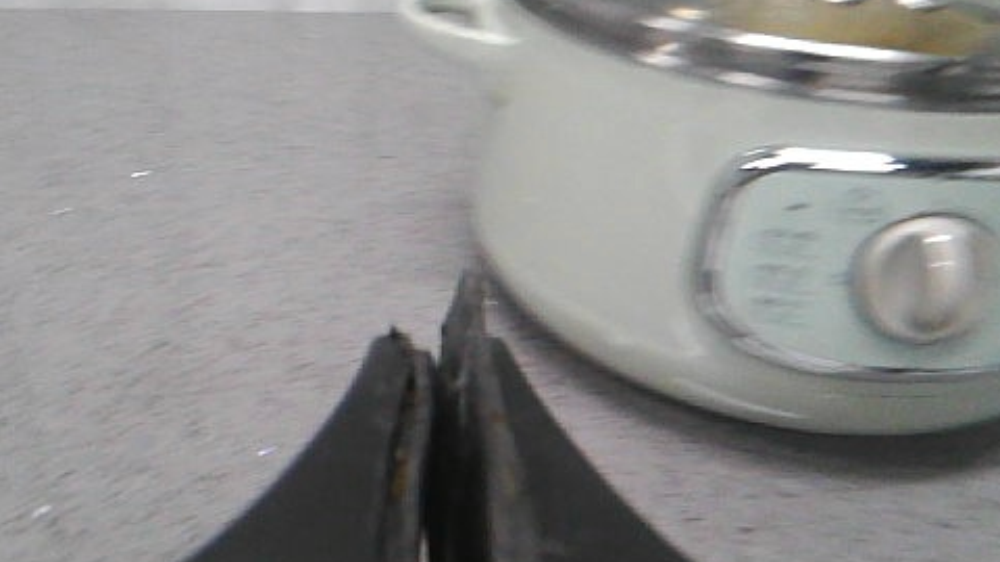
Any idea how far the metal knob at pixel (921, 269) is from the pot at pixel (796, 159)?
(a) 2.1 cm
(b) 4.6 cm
b
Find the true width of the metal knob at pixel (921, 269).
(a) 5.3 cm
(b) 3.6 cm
b
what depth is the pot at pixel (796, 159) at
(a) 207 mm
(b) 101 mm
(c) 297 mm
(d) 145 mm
c
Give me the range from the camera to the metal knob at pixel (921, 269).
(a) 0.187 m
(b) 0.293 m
b
